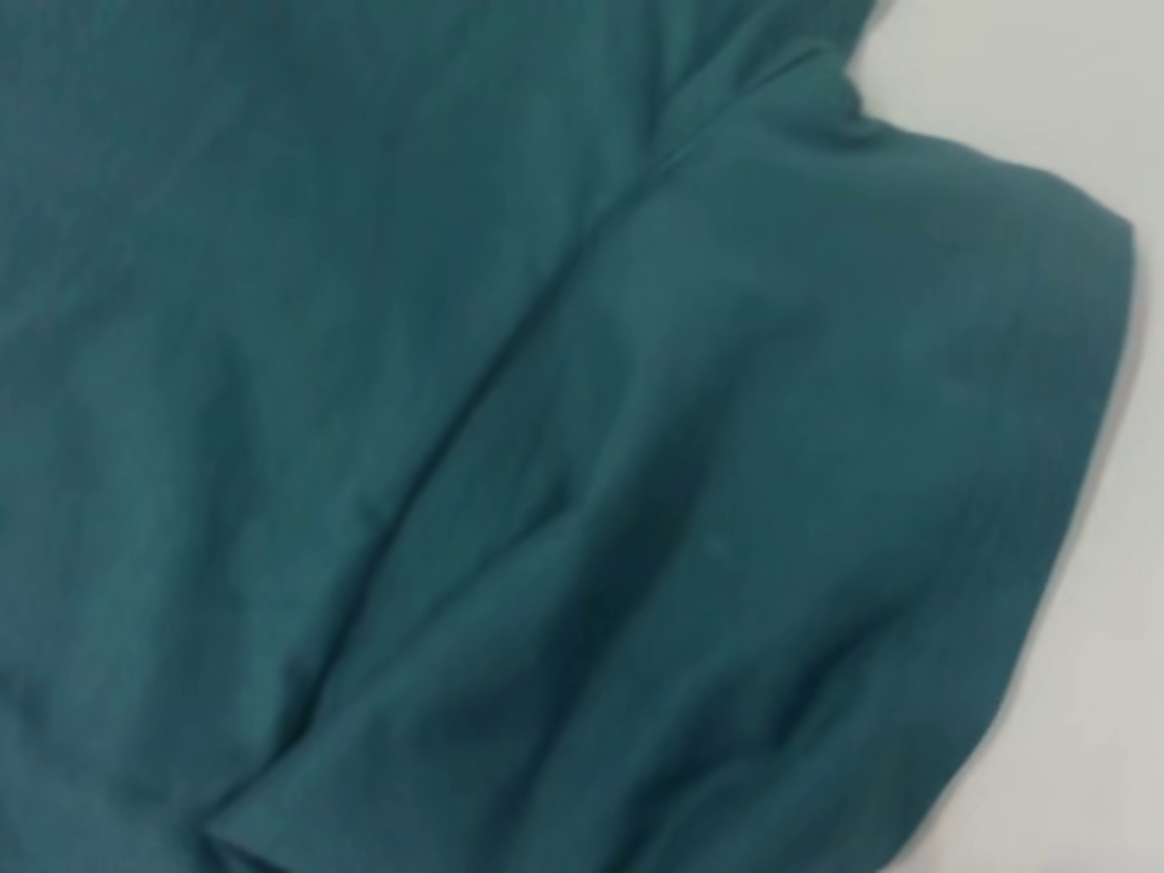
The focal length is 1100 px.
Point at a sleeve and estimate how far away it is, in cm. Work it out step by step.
Position in the image: (822, 359)
Edges: (472, 414), (983, 732)
Size in the image = √((983 - 472)² + (732 - 414)²) = 602 px
Actual size ≈ 11.5 cm
Depth = focal length · actual size / size in the image = 1100 · 11.5 / 602 = 21.0 cm
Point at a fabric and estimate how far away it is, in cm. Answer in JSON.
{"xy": [548, 428], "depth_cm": 21.7}
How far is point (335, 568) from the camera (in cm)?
20.3
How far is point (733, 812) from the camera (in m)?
0.198
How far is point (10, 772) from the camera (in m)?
0.189
